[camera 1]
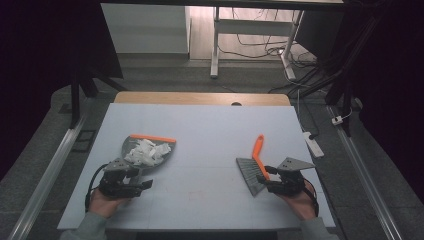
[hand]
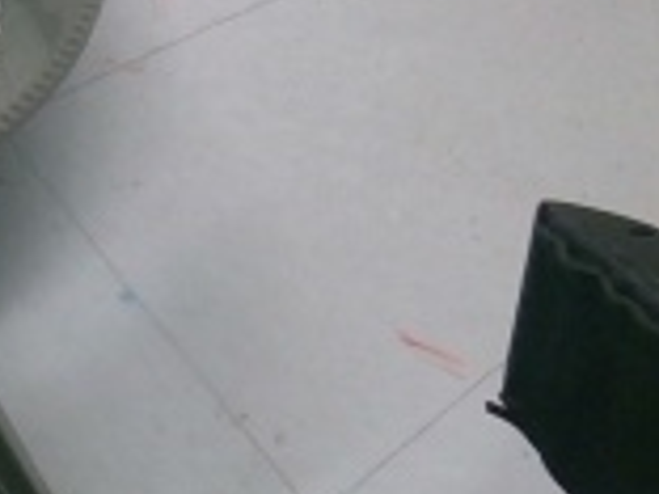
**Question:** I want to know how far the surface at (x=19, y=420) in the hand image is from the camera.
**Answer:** 13.3 cm.

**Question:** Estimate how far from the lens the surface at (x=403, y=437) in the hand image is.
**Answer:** 15.7 cm.

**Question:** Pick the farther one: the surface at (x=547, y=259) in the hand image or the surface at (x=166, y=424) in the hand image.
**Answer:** The surface at (x=166, y=424) in the hand image.

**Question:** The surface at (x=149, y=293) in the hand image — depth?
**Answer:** 15.4 cm.

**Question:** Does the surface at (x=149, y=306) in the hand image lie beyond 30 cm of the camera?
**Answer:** No.

